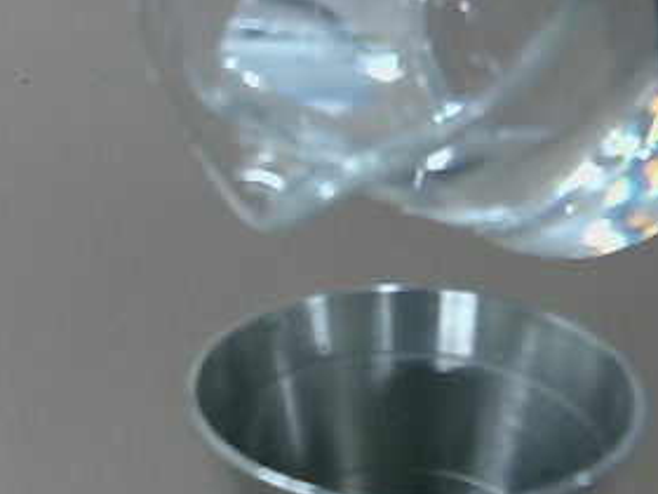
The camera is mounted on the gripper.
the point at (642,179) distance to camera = 0.117m
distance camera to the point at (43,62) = 0.464m
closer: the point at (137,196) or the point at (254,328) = the point at (254,328)
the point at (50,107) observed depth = 0.441m
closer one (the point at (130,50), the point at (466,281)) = the point at (466,281)
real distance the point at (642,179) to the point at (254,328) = 0.047m
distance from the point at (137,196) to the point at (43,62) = 0.102m
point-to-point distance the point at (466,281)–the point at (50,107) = 0.190m
